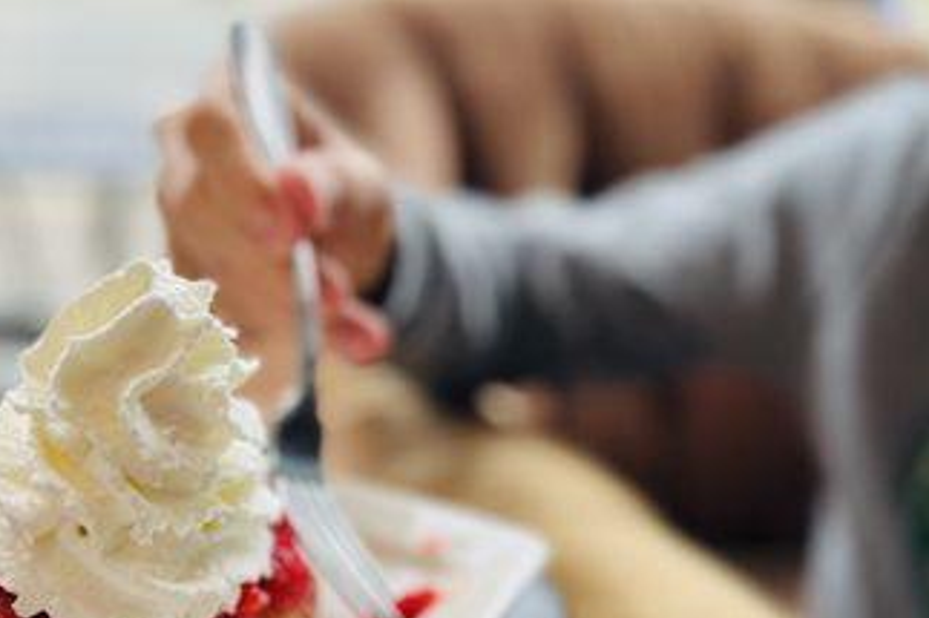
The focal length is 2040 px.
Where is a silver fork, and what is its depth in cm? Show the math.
Location: (309, 329)
Edges: (245, 24), (360, 616)
Apparent size = √((360 - 245)² + (616 - 24)²) = 603 px
Physical size ≈ 16.6 cm
Distance from the camera = focal length · physical size / apparent size = 2040 · 16.6 / 603 = 56.2 cm
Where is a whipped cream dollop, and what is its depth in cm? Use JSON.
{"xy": [127, 467], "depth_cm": 46.5}
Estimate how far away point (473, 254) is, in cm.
70.9
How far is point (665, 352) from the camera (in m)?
0.802
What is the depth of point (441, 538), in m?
0.567
